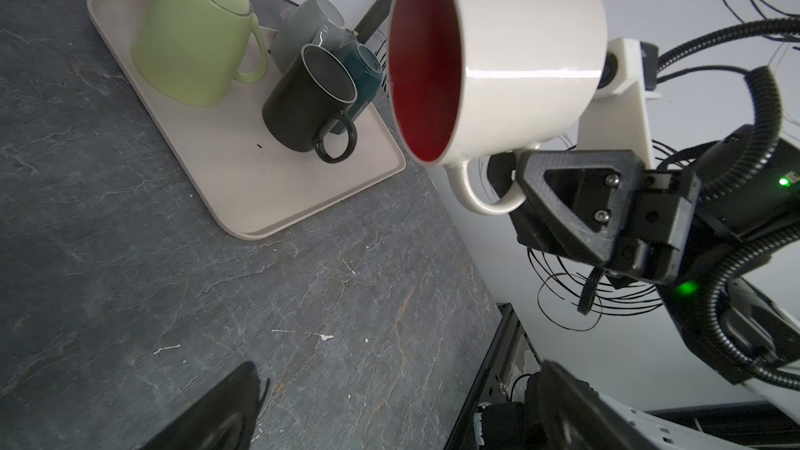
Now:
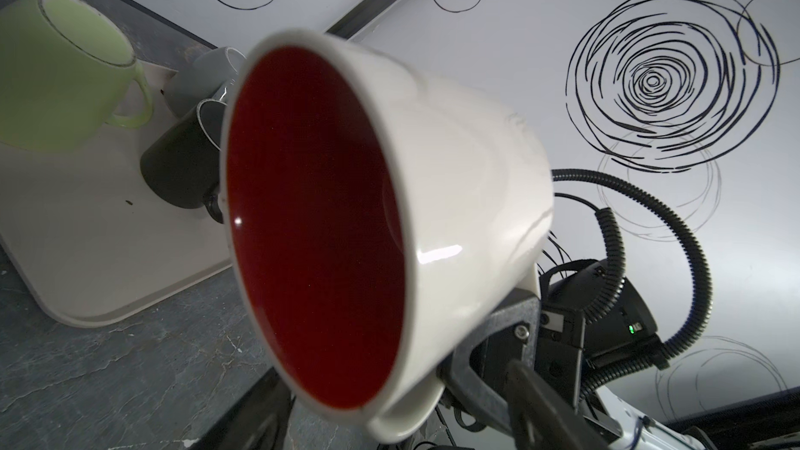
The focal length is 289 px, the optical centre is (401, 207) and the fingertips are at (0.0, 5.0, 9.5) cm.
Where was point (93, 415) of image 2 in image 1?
[259, 304]
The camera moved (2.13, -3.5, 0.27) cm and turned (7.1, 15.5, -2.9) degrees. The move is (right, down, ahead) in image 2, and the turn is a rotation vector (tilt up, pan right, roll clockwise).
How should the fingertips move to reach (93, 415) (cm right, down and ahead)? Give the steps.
Same point in image 1: (259, 304)
Lens distortion: small, but non-square pixels can throw off triangulation
Estimated depth ≈ 20.9 cm
Right of the camera ≈ -22.4 cm
Down from the camera ≈ 14.1 cm
From the fingertips = (right, down, depth) - fingertips = (-22.4, 14.1, 20.9) - (0.0, 5.0, 9.5) = (-22.4, 9.1, 11.4) cm
Between the fingers? no
